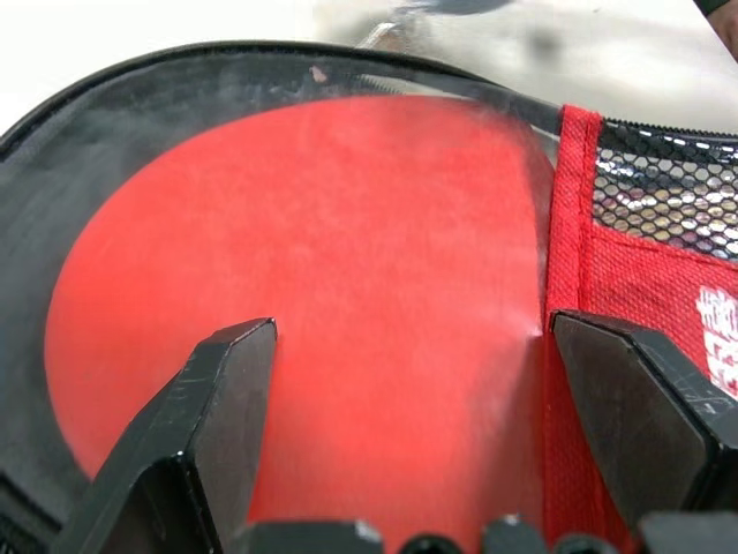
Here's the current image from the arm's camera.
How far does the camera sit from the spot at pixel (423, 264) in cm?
roughly 11.9 cm
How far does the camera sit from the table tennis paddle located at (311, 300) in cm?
roughly 11.3 cm
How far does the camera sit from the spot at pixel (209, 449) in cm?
roughly 6.4 cm
